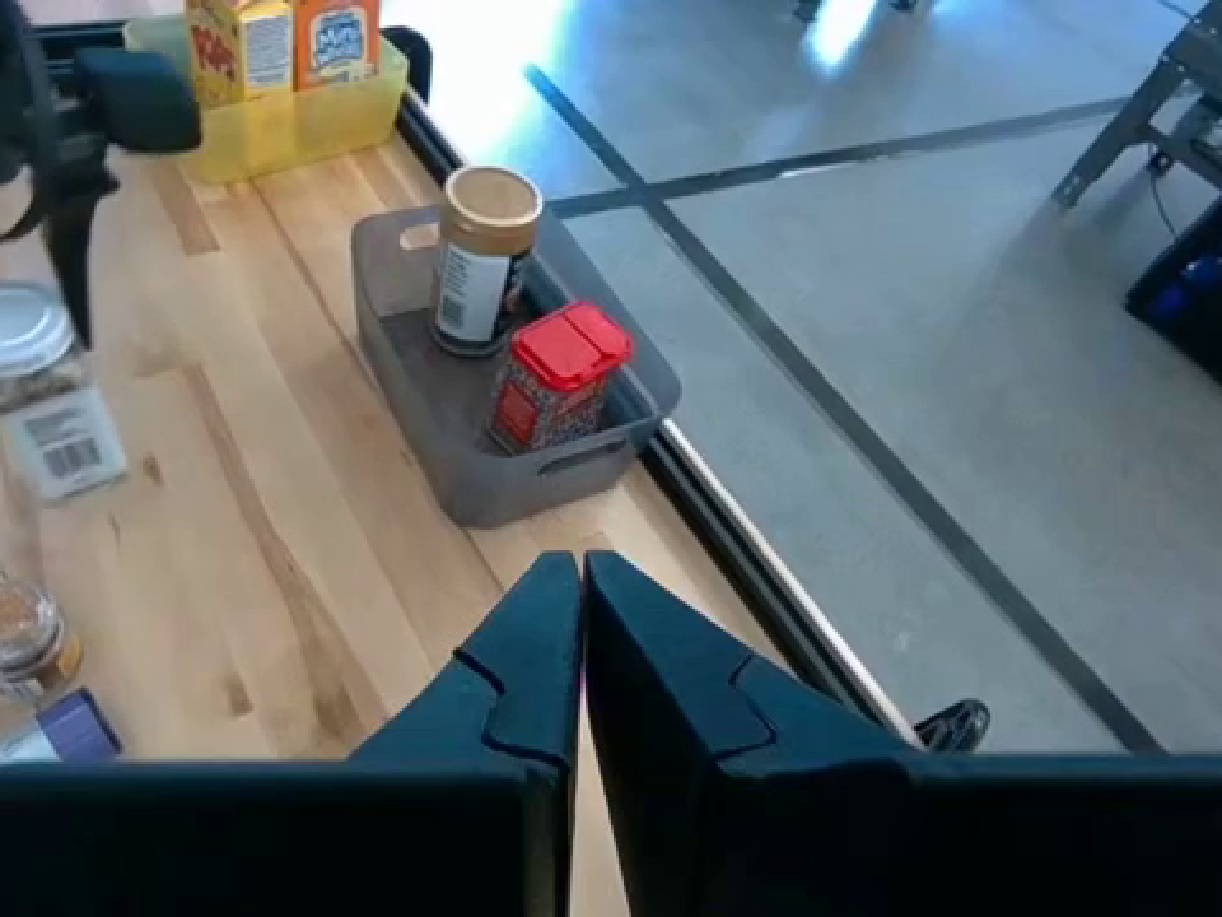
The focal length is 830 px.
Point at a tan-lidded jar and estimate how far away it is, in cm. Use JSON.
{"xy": [490, 194], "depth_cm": 48.6}
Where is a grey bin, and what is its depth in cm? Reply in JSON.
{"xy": [497, 485], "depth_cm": 44.5}
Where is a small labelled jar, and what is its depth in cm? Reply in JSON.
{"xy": [8, 329], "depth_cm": 33.1}
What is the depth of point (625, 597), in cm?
8.9
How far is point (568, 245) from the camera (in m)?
0.54
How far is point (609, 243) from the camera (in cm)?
208.5
